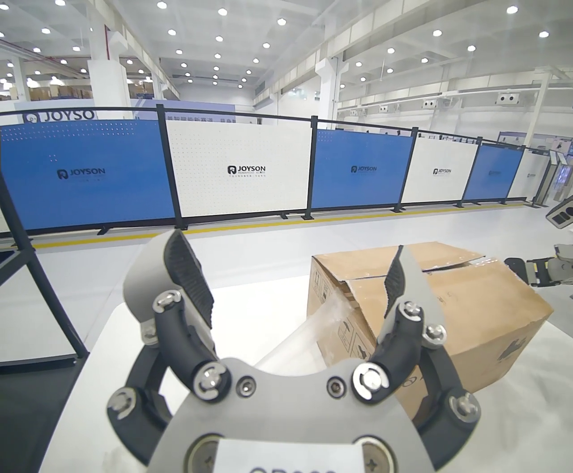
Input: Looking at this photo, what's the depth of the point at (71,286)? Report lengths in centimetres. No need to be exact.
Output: 139 cm
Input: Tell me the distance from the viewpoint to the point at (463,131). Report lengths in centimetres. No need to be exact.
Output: 608 cm
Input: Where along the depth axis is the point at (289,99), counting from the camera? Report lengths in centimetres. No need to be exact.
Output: 691 cm
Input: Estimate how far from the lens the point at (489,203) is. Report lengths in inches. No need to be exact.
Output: 158 in
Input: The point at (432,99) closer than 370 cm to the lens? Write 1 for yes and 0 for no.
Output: 0
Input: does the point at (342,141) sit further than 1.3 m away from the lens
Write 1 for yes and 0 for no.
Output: 1
